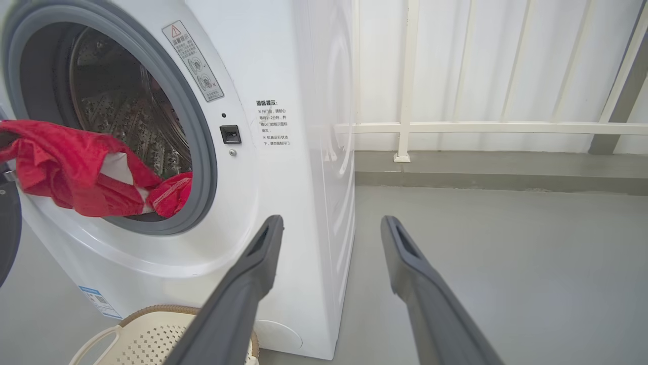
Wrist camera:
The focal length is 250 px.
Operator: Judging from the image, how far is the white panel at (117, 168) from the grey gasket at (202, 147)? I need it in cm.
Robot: 12.4 centimeters.
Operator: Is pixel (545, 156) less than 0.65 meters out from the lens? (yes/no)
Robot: No.
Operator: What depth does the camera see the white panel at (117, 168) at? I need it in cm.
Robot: 31.9 centimeters.
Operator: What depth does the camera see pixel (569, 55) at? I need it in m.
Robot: 0.885 meters.
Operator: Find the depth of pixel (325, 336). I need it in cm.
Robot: 43.6 centimeters.
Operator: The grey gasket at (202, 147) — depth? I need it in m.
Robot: 0.303 meters.
